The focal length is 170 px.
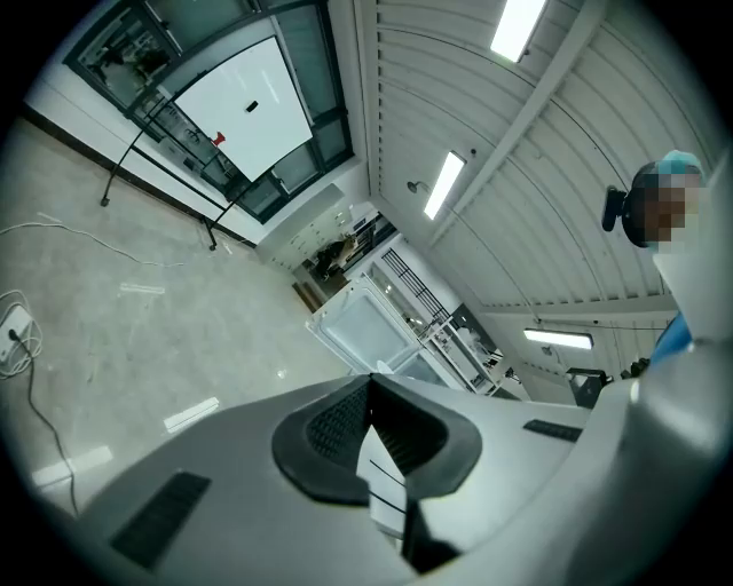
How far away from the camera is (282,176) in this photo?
2426 mm

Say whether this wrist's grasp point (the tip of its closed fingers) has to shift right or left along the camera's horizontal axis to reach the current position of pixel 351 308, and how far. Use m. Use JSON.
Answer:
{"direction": "left", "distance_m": 0.064}

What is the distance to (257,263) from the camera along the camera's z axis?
8.519ft

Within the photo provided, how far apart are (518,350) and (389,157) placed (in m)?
4.990

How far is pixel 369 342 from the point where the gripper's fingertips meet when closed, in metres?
0.485

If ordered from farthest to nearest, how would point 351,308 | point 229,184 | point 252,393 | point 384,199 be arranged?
point 384,199 > point 229,184 > point 252,393 > point 351,308

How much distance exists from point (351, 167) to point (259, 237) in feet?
7.059

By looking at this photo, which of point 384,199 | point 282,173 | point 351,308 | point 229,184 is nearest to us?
point 351,308

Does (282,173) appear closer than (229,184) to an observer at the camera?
No

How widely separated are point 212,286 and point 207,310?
34.3 cm

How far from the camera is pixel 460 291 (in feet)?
12.079

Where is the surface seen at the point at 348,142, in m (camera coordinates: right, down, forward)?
(-0.384, -2.815, 2.658)

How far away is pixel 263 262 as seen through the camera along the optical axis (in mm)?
2767

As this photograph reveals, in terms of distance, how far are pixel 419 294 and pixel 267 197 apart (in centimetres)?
407.1

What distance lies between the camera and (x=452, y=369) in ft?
10.921

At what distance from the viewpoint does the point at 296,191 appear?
2.841m

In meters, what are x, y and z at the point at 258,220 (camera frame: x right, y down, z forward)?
(-2.093, -1.342, 2.807)

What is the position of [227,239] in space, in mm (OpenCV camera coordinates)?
(-2118, -770, 2104)

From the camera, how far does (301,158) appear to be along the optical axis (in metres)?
2.367

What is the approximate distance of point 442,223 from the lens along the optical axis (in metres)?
2.686

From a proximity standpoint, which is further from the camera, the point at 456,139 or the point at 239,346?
the point at 456,139

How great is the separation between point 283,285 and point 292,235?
3.146 ft

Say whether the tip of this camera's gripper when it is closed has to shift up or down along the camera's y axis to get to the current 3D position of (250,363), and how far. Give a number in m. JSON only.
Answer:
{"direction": "down", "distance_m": 0.517}

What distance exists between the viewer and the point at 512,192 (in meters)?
1.413

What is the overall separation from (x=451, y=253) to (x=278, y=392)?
3.634 m

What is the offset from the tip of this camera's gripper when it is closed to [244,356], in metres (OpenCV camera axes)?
(-0.990, 0.464, 1.033)

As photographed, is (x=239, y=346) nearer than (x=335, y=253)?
Yes
